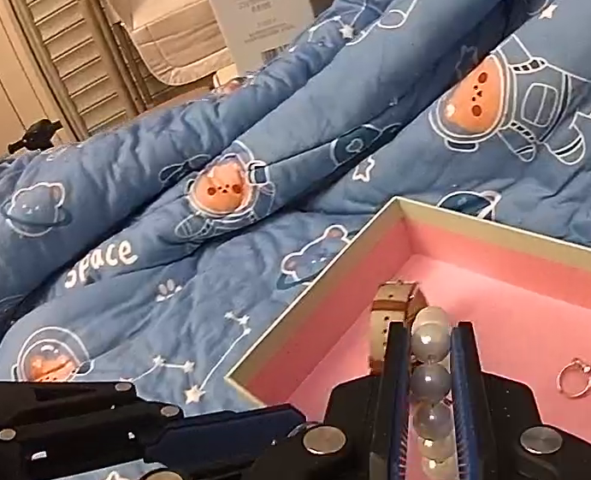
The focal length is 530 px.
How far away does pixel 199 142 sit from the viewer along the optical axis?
40.9 centimetres

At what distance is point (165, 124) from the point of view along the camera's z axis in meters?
0.421

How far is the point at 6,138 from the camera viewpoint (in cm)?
196.8

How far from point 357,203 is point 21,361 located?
0.957 ft

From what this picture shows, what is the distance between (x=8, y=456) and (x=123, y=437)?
45mm

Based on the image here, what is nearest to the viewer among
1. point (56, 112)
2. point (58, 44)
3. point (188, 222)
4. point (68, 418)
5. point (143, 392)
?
point (68, 418)

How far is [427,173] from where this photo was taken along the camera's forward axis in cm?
34.2

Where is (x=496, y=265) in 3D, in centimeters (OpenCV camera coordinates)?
(11.5, 1.6, 28.8)

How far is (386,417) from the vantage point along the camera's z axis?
0.089 m

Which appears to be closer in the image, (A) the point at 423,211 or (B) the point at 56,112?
(A) the point at 423,211

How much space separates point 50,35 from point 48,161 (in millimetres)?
1159

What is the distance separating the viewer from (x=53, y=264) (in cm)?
40.8

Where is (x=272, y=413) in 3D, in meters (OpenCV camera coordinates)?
(-0.011, 0.063, 0.186)

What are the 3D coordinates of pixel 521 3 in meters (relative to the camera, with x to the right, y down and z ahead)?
(0.163, -0.178, 0.339)

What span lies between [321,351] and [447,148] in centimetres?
15.0

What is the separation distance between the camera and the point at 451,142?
0.319m

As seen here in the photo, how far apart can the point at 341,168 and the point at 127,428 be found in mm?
264

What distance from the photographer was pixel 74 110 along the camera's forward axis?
4.877 feet

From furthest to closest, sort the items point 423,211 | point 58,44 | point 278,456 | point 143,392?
point 58,44 > point 143,392 > point 423,211 > point 278,456

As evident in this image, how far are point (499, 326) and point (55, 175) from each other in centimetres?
34.5

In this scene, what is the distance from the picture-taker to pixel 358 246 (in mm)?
302

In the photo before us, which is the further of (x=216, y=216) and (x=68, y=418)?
(x=216, y=216)

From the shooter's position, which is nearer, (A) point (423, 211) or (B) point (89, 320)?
(A) point (423, 211)
